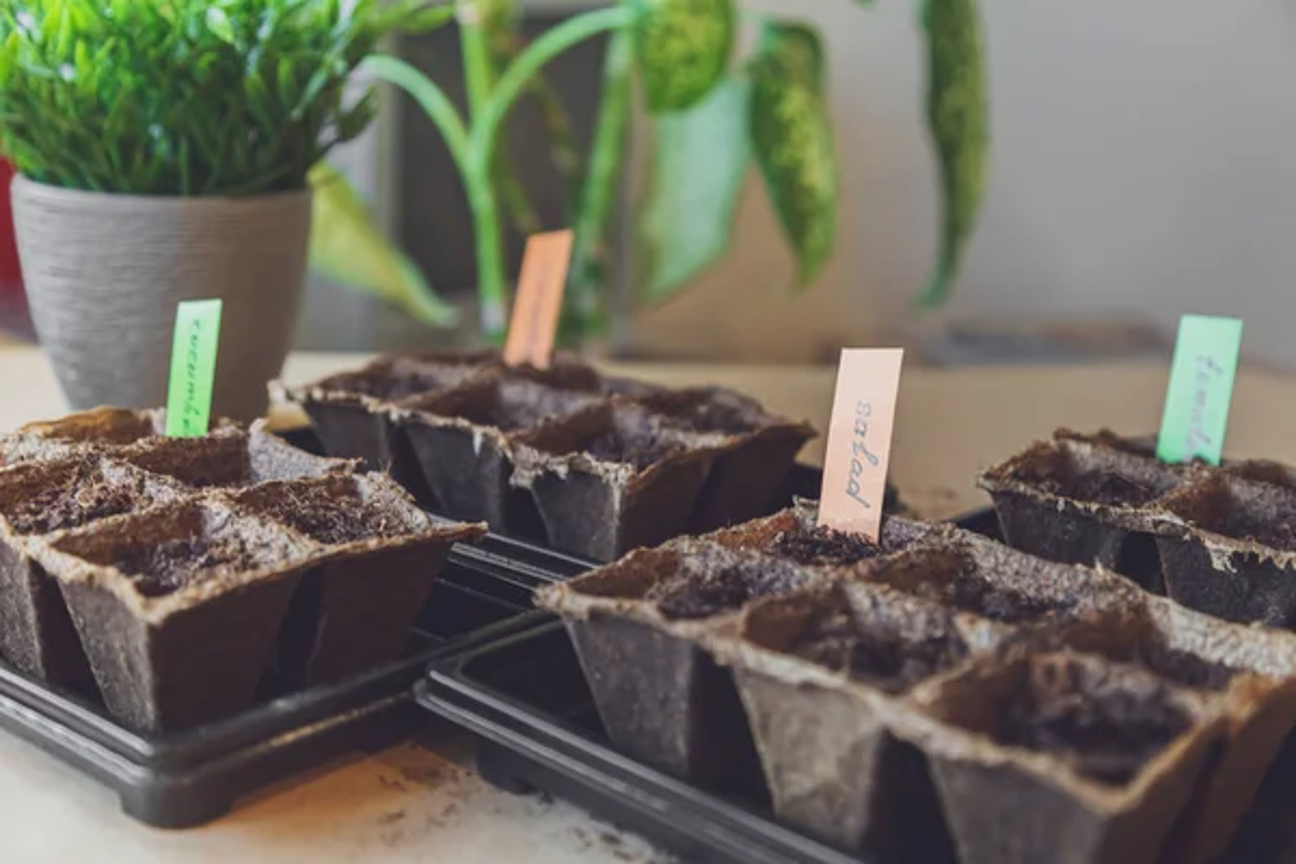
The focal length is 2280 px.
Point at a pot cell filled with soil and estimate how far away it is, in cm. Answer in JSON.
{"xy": [178, 608], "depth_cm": 51.2}
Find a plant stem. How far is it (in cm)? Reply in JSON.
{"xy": [601, 186], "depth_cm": 100.7}
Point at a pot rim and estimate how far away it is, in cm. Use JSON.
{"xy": [152, 199], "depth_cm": 68.2}
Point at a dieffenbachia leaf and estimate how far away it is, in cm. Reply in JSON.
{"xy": [795, 141], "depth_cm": 91.8}
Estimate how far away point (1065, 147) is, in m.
1.321
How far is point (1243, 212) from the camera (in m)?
1.331
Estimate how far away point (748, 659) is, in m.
0.498
